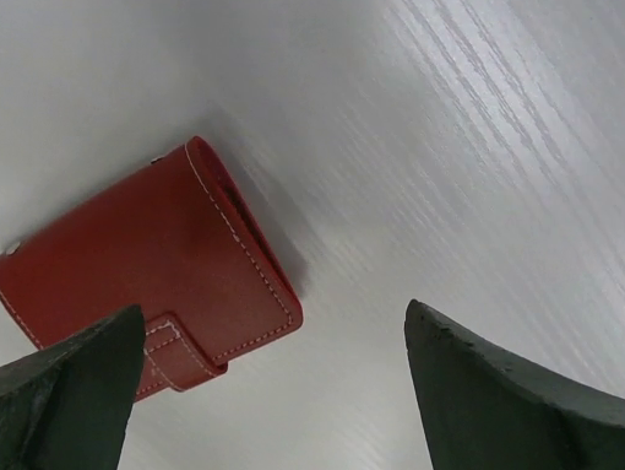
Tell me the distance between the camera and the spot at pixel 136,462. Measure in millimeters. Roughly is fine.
Somewhere near 237 millimeters.
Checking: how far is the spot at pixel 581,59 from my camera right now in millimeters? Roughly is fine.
Maybe 150 millimeters.
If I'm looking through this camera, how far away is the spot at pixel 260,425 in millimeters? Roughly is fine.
That's 221 millimeters.
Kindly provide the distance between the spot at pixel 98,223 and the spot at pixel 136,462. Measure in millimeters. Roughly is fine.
Just about 142 millimeters.
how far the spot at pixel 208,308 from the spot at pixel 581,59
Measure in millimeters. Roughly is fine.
Looks like 144 millimeters.
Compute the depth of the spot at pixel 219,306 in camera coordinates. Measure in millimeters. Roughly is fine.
Maybe 170 millimeters.
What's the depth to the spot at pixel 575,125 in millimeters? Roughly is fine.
Somewhere near 158 millimeters.
